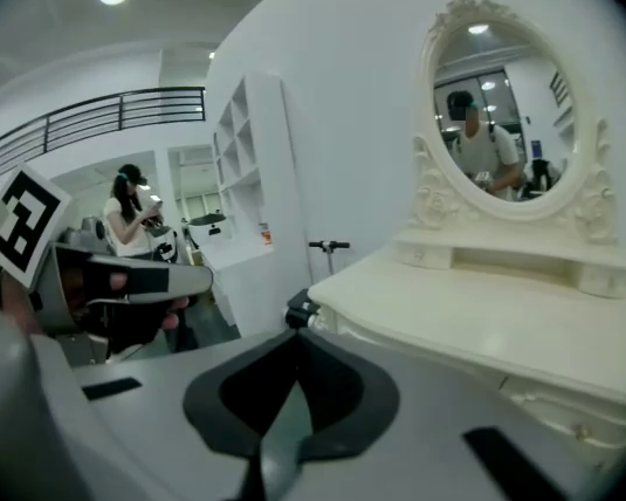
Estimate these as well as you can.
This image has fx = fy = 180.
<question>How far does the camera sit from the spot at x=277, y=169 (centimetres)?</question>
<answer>The range from the camera to the spot at x=277, y=169 is 97.0 cm.</answer>
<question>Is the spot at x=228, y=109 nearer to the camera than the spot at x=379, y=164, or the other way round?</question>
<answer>Between the spot at x=228, y=109 and the spot at x=379, y=164, the nearer to the camera turns out to be the spot at x=379, y=164.</answer>
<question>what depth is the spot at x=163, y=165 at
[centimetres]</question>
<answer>The estimated depth of the spot at x=163, y=165 from the camera is 205.5 cm.</answer>
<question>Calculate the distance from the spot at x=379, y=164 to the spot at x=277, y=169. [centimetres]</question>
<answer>The direct distance between the spot at x=379, y=164 and the spot at x=277, y=169 works out to 59.6 cm.</answer>
